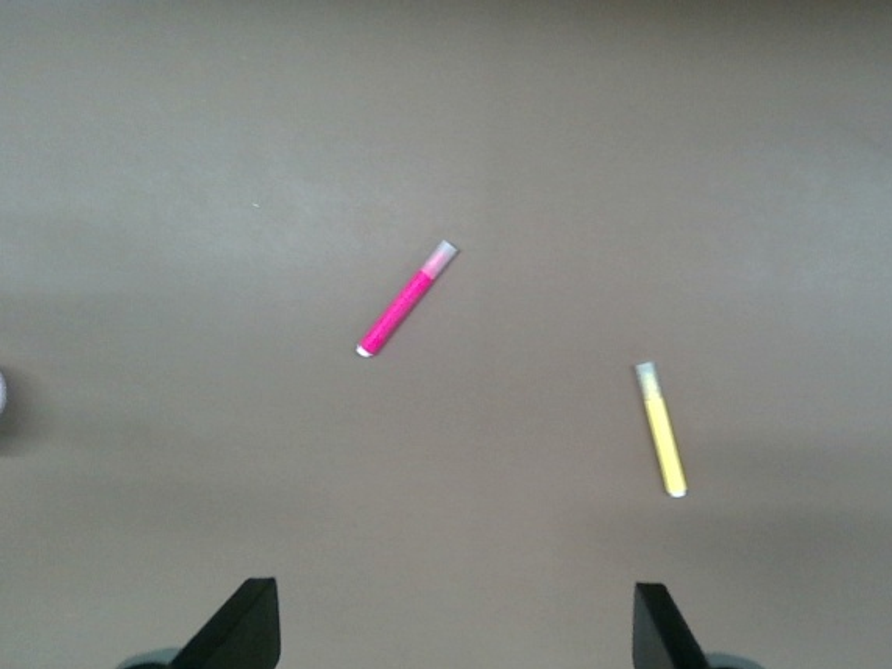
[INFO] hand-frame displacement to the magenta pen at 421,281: left: 61 mm / up: 101 mm / forward: 413 mm
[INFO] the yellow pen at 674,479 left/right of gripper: right
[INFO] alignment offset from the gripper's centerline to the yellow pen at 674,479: right: 177 mm / down: 85 mm
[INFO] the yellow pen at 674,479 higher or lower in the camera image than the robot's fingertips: higher
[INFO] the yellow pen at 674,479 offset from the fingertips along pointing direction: 400 mm
